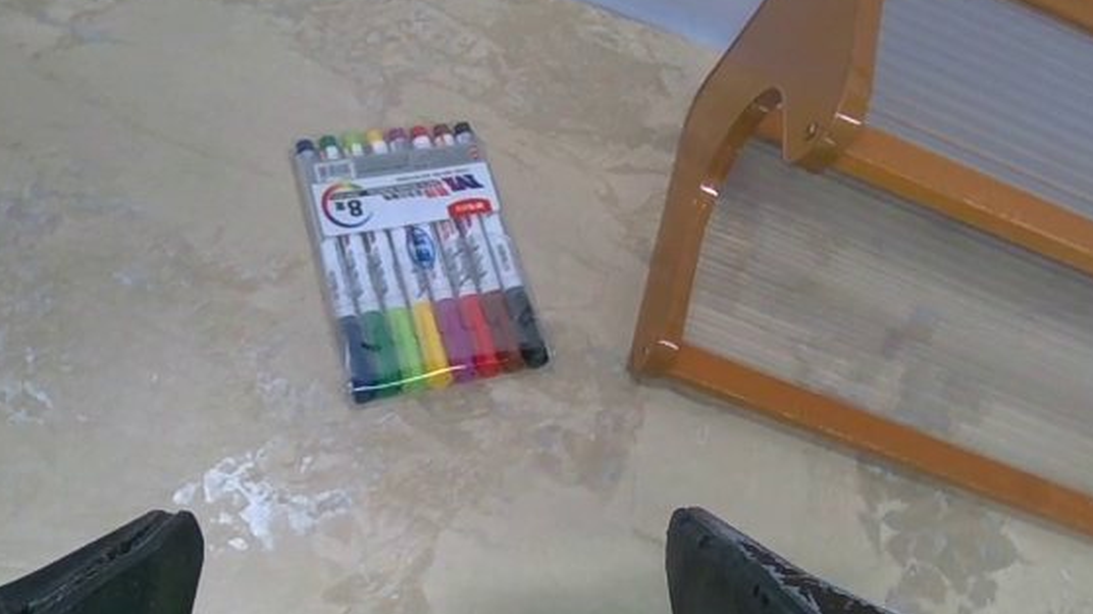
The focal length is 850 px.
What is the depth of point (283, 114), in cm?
44.3
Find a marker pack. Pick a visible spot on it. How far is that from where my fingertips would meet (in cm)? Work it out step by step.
Where the fingertips would meet: pixel (429, 529), depth ≈ 14.8 cm
Marker pack: pixel (416, 255), depth ≈ 41.9 cm
Forward = object depth - fingertip depth = 41.9 - 14.8 = 27.1 cm
Right of the fingertips ≈ -2.0 cm
Down from the fingertips ≈ -9.0 cm
Distance = √(forward² + right² + down²) = √(27.1² + (-2.0)² + (-9.0)²) = 28.6 cm
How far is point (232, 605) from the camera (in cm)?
36.4
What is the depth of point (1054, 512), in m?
0.442
